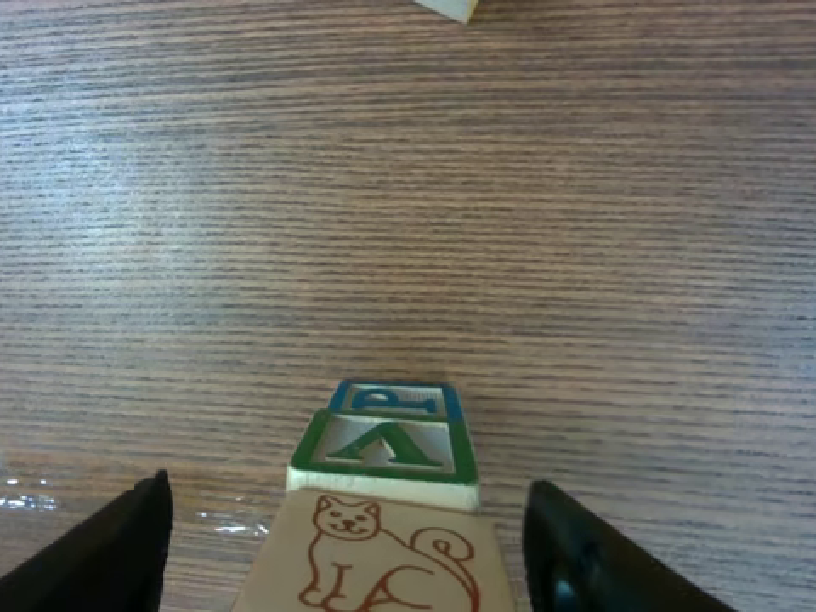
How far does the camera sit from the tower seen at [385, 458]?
9.5 cm

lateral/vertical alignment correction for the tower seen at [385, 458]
right 0.7 cm, up 0.8 cm

